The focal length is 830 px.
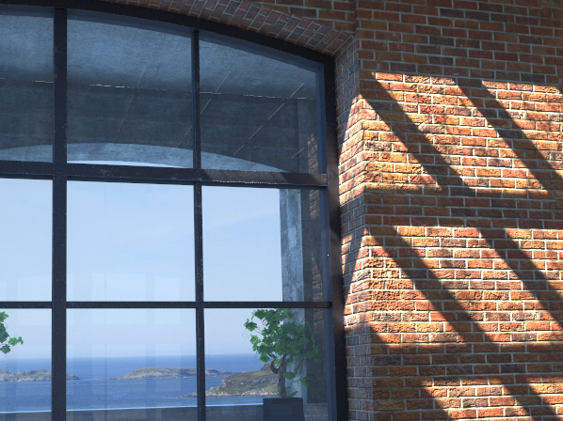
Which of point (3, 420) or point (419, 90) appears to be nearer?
point (3, 420)

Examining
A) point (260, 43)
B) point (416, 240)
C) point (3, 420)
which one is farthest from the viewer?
point (260, 43)

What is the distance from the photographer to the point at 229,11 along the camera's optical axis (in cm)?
535

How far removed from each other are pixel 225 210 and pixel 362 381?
1384mm

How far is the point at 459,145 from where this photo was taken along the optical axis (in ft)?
17.8

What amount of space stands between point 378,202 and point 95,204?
1736 millimetres

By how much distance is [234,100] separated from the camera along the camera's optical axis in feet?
18.1

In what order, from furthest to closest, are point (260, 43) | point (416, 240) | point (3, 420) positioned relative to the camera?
point (260, 43) → point (416, 240) → point (3, 420)

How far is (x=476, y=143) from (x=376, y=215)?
877 mm

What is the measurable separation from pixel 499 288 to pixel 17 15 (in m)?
3.46

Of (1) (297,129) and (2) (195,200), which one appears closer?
(2) (195,200)

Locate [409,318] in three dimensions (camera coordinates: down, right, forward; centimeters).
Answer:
(66, 77, 508)

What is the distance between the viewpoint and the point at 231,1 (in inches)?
205

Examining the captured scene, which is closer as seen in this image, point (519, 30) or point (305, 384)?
point (305, 384)

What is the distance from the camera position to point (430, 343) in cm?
509

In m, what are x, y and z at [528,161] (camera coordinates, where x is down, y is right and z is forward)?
(-0.32, 1.61, 5.56)

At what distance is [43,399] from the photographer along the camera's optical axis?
4.78m

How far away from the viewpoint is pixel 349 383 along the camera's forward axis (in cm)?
525

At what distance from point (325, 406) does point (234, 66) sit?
7.56 ft

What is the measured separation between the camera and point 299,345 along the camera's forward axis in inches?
210

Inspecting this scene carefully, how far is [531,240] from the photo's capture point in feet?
17.9

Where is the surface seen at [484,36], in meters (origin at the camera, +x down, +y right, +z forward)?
(-1.14, 1.33, 5.64)

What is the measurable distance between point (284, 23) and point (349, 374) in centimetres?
227
